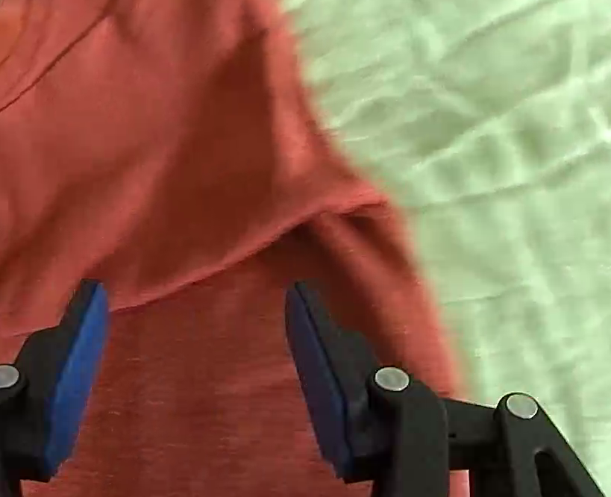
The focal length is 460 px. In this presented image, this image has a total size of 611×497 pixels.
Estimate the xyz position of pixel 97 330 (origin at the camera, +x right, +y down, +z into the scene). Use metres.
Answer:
(-0.048, 0.021, 0.099)

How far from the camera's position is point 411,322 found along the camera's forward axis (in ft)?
0.474

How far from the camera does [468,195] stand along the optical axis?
16.0cm

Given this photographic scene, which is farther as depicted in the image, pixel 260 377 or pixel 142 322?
pixel 142 322

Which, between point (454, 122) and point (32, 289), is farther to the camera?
point (32, 289)

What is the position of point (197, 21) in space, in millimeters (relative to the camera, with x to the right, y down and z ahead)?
(-51, -114, 206)

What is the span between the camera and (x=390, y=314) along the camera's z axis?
0.148 metres

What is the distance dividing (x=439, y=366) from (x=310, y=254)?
0.062m

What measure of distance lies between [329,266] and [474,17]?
0.406ft

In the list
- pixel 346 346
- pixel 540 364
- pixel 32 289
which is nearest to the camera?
pixel 346 346

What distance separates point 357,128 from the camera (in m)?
0.183

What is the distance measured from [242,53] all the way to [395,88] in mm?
72

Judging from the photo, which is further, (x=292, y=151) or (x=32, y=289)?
(x=32, y=289)

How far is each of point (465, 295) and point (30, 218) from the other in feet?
0.732

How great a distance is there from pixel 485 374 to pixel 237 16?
7.33 inches

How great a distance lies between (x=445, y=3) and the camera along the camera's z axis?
179 mm

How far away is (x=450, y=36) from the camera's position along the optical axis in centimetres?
17.6

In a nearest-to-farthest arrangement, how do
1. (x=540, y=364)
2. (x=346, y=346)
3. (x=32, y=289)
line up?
(x=346, y=346)
(x=540, y=364)
(x=32, y=289)

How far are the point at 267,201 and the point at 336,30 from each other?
0.090 meters

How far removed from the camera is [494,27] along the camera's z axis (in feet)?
0.557

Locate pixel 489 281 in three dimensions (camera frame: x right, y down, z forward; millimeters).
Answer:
(64, 13, 149)

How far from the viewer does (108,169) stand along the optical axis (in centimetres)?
21.3

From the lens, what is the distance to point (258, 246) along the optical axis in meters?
0.172
